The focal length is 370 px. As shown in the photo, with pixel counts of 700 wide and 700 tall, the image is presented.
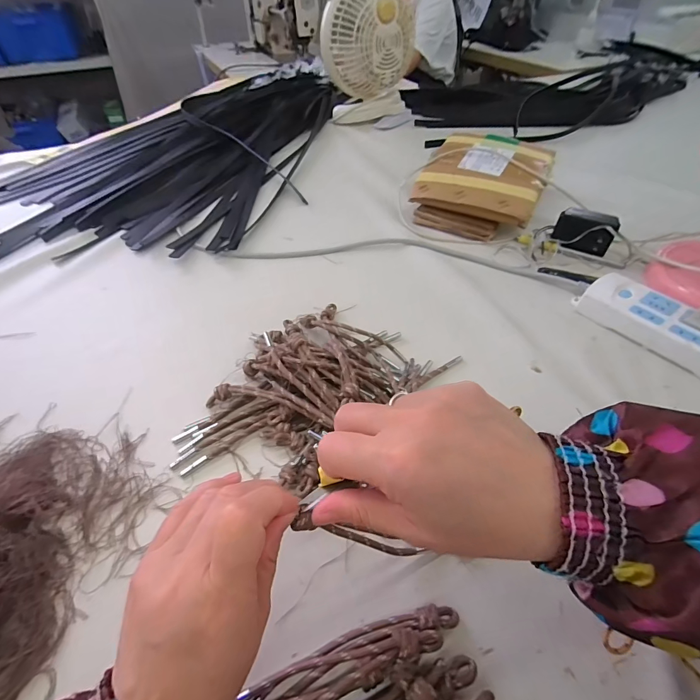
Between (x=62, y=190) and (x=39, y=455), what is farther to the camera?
(x=62, y=190)

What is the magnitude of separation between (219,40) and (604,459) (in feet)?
7.24

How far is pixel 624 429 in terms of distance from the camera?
176 millimetres

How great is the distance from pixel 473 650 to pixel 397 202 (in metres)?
0.58

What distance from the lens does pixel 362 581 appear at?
265mm

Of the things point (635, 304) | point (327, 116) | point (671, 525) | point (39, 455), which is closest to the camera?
point (671, 525)

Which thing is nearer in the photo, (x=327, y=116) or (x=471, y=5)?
(x=327, y=116)

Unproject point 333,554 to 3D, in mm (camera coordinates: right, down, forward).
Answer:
(-12, 152, 274)

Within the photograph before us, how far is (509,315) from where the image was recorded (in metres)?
0.45

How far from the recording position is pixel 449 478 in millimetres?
154

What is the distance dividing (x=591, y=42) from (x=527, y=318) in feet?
6.02

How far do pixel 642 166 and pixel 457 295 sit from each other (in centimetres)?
53.4

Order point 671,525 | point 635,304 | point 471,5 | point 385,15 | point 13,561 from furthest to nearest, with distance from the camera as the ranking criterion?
point 471,5 > point 385,15 > point 635,304 > point 13,561 > point 671,525

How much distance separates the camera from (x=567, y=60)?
56.21 inches

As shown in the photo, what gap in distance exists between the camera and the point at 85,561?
0.886 ft

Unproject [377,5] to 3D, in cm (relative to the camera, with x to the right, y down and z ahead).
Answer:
(5.6, -69.8, 74.5)

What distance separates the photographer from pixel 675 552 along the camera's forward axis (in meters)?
0.14

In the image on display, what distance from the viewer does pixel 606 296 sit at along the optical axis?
43.7 cm

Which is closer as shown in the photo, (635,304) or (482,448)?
(482,448)

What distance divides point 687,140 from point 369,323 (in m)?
0.63

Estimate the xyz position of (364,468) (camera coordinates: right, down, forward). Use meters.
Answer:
(0.007, 0.053, 0.163)

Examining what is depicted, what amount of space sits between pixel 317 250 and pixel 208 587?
478 mm

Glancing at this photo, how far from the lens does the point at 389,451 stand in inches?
6.27
